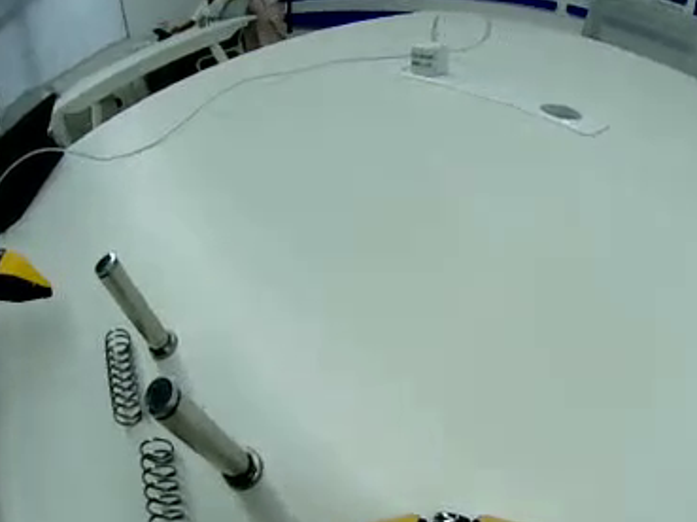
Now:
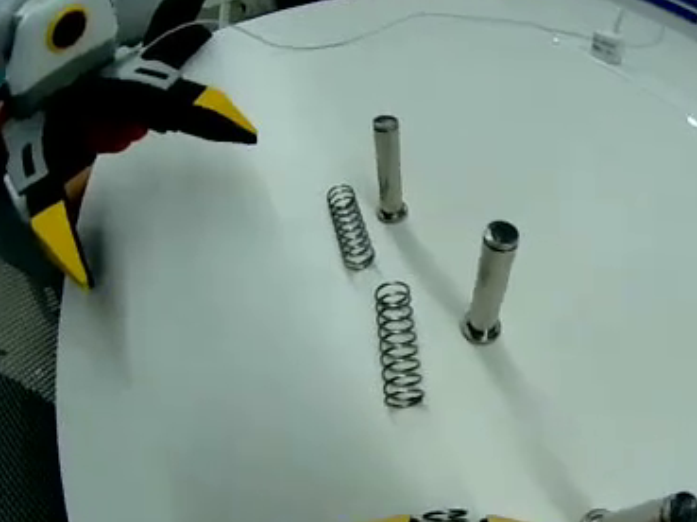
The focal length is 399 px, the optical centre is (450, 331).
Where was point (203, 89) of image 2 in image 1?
[1, 256]
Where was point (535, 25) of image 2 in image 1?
[356, 60]
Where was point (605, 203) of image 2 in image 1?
[397, 249]
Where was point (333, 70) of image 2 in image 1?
[144, 176]
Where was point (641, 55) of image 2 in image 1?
[467, 58]
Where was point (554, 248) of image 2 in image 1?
[328, 331]
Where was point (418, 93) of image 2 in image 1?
[212, 181]
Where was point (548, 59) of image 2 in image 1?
[359, 94]
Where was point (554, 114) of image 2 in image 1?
[350, 157]
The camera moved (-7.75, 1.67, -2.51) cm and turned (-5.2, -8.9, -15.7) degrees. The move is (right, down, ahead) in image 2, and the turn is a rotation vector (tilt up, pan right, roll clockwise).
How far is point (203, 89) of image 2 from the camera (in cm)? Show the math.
Same point in image 1: (1, 256)
Lens distortion: too large to triangulate
Depth ≈ 16.5 cm
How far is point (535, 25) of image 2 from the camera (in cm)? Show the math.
Same point in image 1: (356, 60)
Lens distortion: too large to triangulate
Depth ≈ 45.9 cm
